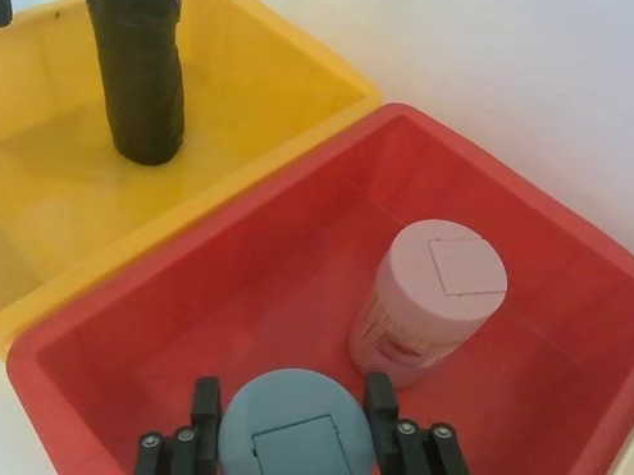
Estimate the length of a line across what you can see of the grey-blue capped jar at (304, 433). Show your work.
Physical size ≈ 4.6 cm
Opposite edges: (220, 438), (369, 430)
Size in pixels = √((369 − 220)² + (438 − 430)²) = 149 px
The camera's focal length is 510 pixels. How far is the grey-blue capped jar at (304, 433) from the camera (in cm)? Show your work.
Distance from the camera = focal length × physical size ÷ size in pixels = 510 × 4.6 ÷ 149 = 15.7 cm
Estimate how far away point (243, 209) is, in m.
0.23
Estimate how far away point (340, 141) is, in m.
0.26
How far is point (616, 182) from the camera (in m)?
0.28
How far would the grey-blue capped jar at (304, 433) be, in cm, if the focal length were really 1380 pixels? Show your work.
Distance from the camera = focal length × physical size ÷ size in pixels = 1380 × 4.6 ÷ 149 = 42.6 cm
